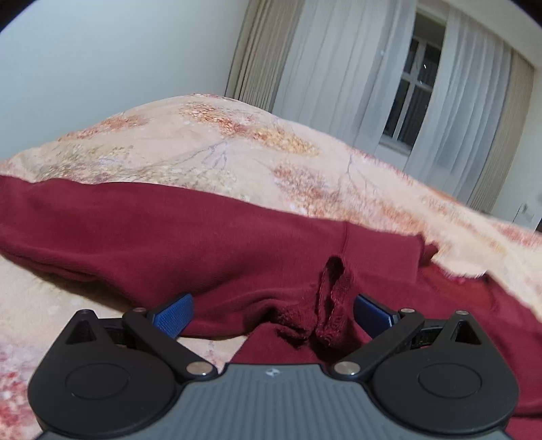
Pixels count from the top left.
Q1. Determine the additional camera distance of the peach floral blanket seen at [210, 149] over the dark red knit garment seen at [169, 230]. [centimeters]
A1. 16.5

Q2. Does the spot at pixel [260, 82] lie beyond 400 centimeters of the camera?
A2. Nope.

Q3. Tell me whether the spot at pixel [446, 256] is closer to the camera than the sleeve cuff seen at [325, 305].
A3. Nope.

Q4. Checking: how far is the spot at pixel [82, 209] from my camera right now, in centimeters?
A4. 16.0

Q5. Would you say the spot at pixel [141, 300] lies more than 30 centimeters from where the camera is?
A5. Nope.

